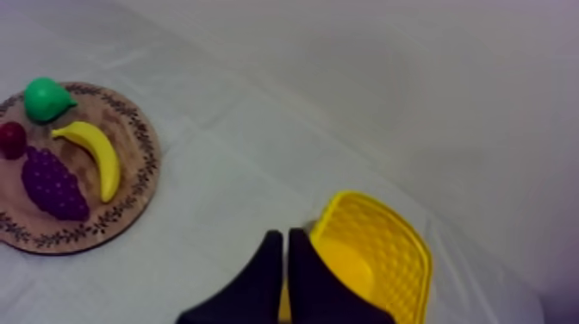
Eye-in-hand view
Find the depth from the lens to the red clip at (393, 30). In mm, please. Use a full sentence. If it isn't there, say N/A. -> N/A
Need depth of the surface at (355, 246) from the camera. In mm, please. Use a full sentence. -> Seen from the camera, the surface at (355, 246) lies at a depth of 496 mm.
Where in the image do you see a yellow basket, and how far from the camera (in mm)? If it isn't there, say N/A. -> (380, 251), 482 mm
